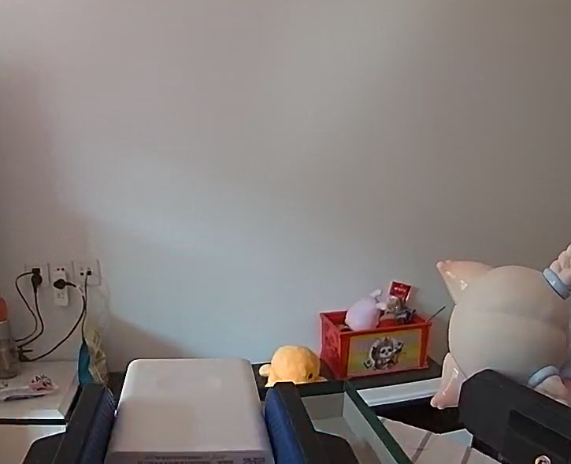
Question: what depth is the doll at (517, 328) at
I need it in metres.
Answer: 0.12

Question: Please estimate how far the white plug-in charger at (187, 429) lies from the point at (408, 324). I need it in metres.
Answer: 1.47

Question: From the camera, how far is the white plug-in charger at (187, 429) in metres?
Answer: 0.10

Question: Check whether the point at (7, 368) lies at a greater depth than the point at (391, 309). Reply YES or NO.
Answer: NO

